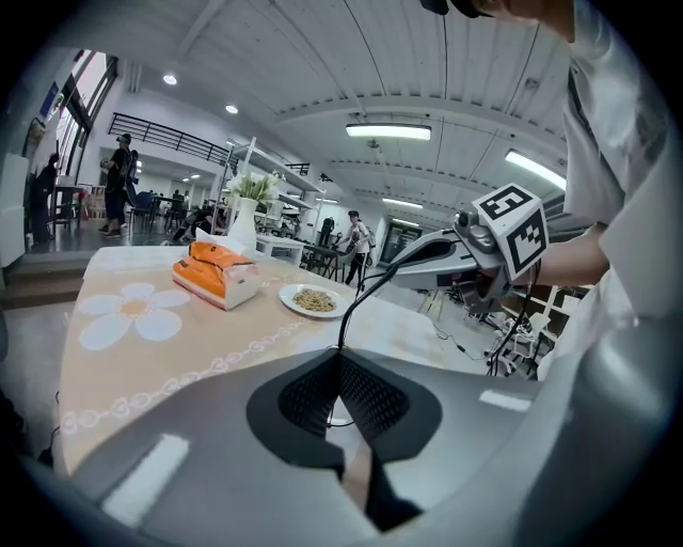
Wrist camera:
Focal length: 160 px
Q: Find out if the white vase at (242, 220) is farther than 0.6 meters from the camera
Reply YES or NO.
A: NO
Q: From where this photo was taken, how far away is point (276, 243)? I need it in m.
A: about 1.62 meters
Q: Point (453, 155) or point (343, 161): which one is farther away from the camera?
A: point (343, 161)
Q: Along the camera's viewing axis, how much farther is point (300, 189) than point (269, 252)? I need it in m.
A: about 1.82 meters
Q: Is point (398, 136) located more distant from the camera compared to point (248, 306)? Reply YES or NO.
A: YES
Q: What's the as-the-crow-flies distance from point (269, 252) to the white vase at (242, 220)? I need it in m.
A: about 1.21 meters
